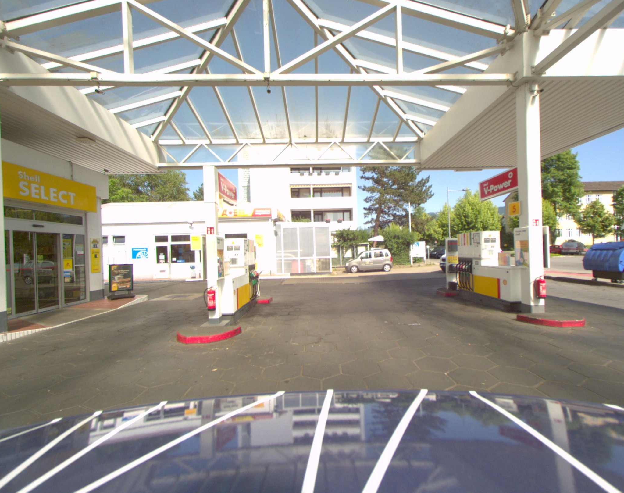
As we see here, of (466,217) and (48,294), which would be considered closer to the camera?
(48,294)

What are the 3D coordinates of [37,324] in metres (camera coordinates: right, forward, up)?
(-6.69, 7.32, -1.92)

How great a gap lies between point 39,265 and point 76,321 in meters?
1.81

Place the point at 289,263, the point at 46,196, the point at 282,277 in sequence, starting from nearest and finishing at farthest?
the point at 46,196 < the point at 282,277 < the point at 289,263

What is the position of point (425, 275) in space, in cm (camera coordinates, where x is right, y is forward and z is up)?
(684, 1611, -171)

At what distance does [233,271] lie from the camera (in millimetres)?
7144

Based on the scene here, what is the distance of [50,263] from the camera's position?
9.36m

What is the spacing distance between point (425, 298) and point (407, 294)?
904mm

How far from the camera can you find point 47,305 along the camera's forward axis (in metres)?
9.19

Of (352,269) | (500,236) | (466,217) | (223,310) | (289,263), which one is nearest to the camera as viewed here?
(223,310)

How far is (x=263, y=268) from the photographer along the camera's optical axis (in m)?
17.9

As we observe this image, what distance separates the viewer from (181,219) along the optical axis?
17881mm

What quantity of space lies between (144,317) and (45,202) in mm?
3818

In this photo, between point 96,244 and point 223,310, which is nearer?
point 223,310

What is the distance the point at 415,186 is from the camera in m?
29.8

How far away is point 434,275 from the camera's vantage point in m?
16.0

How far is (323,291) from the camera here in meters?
11.8

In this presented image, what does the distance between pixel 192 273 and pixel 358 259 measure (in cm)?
1088

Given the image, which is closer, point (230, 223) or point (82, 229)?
point (82, 229)

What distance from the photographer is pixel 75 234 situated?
8.92 meters

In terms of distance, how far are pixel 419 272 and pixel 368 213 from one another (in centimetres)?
1286

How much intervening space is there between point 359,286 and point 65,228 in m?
11.1

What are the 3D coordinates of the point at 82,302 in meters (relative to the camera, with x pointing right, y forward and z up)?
(-7.06, 9.14, -1.76)
